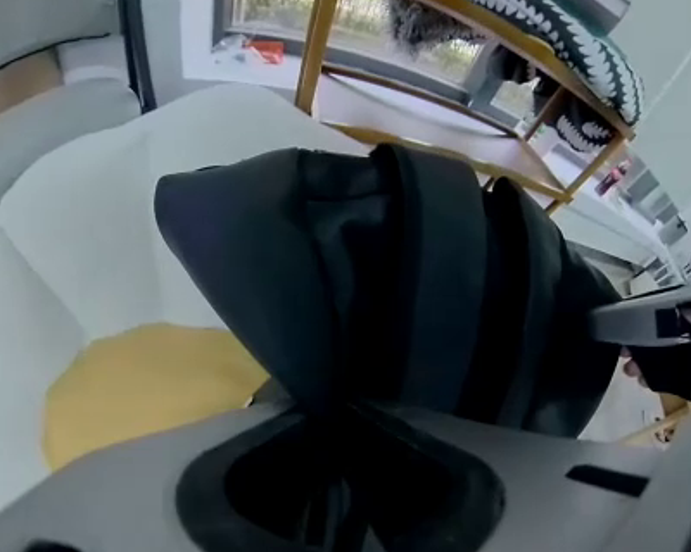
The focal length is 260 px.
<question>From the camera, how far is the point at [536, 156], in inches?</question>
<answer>24.1</answer>
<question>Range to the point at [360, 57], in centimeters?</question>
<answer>66.7</answer>
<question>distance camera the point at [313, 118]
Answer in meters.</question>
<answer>0.350</answer>
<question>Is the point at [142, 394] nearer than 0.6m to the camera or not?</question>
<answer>Yes.</answer>
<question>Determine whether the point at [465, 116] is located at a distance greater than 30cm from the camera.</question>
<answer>Yes.</answer>
